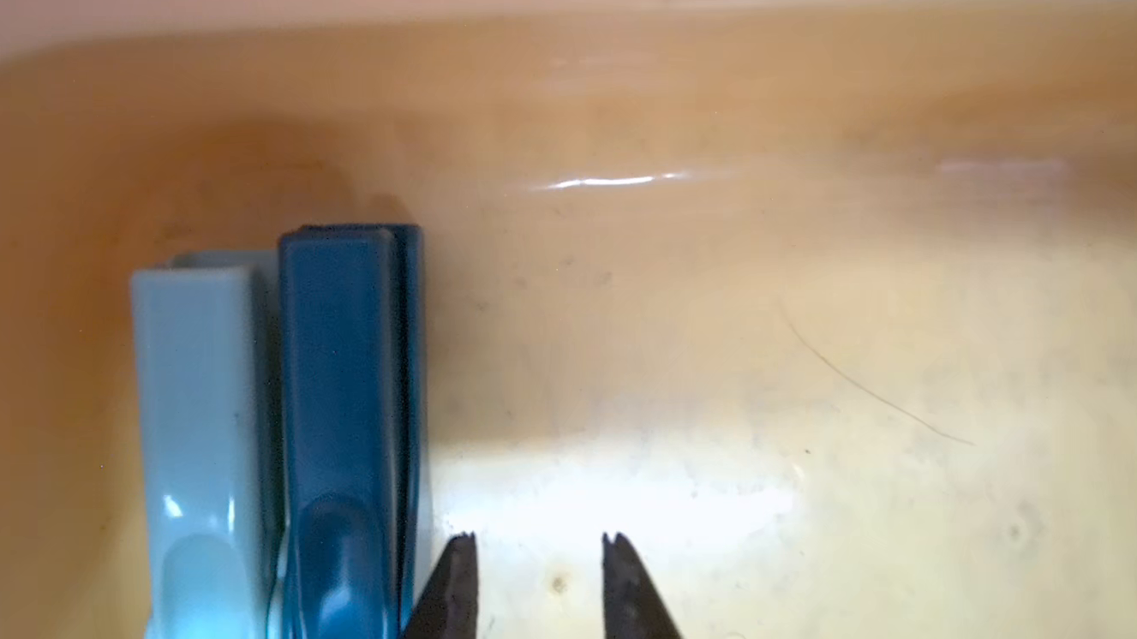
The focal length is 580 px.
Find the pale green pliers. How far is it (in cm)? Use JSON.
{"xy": [194, 435], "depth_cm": 10.3}
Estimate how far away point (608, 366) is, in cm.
14.5
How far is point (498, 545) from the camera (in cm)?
14.6
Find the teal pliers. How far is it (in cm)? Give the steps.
Location: (342, 409)
Opposite edges: (285, 496), (415, 496)
Span in pixels = 415 - 285 = 130 px
Actual span ≈ 2.5 cm
Depth = focal length * actual span / span in pixels = 580 * 2.5 / 130 = 11.2 cm
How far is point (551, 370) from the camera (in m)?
0.14
